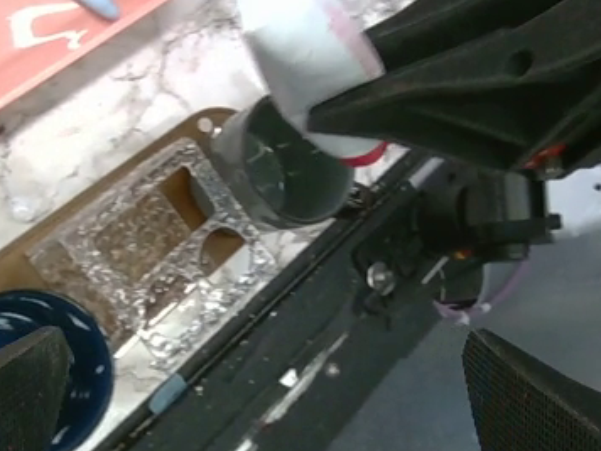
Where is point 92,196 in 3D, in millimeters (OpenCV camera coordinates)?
(-139, -19, 440)

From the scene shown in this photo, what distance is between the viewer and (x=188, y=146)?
1.302 ft

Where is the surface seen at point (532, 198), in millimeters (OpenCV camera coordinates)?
(184, -21, 527)

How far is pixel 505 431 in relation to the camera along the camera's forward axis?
122 millimetres

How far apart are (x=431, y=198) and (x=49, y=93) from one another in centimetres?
34.8

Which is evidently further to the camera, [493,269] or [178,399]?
[493,269]

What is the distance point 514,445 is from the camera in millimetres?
117

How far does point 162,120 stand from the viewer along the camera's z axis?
50.9cm

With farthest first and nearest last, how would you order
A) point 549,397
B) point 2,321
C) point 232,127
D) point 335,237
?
1. point 335,237
2. point 232,127
3. point 2,321
4. point 549,397

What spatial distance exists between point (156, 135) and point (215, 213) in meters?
0.13

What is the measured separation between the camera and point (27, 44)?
454 millimetres

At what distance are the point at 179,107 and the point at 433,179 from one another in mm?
269

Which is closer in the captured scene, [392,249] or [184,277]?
[184,277]

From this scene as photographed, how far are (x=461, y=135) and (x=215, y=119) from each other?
28.6 cm

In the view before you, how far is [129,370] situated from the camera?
0.47 meters

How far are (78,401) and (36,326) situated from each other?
0.170 ft

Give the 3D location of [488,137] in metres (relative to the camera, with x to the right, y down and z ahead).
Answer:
(0.070, -0.032, 0.249)

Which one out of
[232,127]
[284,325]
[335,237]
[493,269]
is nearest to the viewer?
[232,127]

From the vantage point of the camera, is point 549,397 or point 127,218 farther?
point 127,218

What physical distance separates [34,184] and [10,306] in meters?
0.13

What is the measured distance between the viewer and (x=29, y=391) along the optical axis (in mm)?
127

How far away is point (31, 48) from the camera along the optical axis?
0.46m

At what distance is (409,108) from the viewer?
0.24 m
